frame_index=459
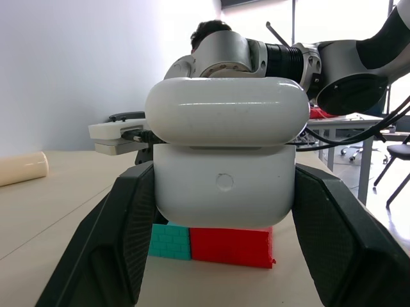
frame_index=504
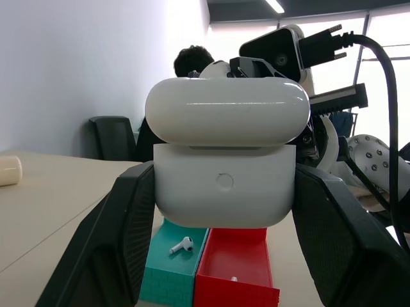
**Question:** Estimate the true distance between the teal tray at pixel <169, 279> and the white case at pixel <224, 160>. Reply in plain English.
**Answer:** Just about 19.2 cm.

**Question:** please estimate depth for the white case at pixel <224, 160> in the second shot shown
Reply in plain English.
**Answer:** Maybe 8.8 cm.

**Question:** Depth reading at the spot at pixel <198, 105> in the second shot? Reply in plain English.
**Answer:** The depth is 7.8 cm.

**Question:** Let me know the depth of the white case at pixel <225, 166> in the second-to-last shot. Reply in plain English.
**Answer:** It's roughly 8.5 cm from the lens.

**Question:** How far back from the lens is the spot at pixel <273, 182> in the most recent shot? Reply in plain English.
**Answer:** Roughly 8.4 cm from the viewpoint.

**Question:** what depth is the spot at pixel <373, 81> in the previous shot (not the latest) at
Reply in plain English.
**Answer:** I'd estimate 26.0 cm.

